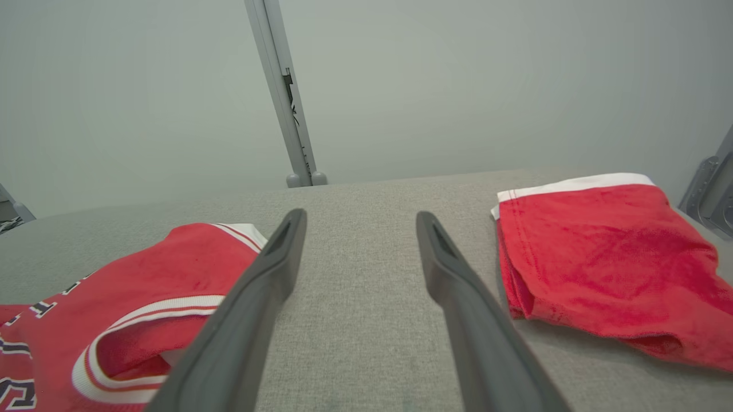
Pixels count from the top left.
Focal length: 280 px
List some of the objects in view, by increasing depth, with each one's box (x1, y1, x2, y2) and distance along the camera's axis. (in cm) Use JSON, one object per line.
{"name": "red sports jersey", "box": [0, 223, 267, 411], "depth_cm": 15.3}
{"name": "red folded cloth", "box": [492, 173, 733, 371], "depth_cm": 20.2}

